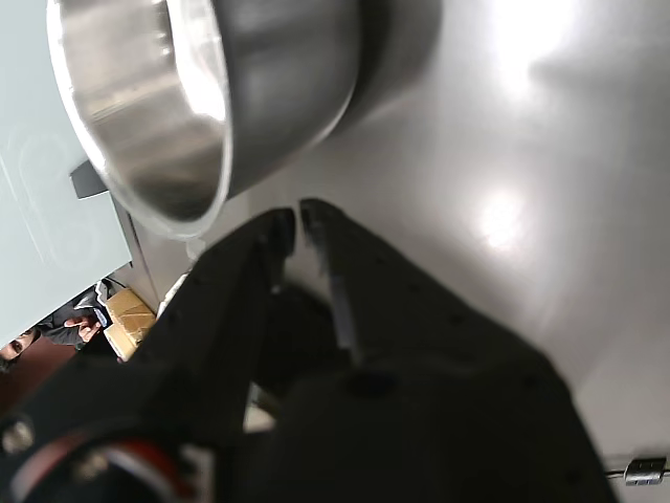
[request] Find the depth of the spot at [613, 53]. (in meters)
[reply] 0.131
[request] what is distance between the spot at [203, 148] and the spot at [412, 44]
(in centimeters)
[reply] 16.2
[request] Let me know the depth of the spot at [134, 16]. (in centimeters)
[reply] 26.5
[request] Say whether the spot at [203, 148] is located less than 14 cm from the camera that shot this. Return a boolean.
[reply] false
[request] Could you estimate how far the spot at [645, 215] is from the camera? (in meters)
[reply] 0.153
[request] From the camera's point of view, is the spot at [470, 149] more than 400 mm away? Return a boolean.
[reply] false
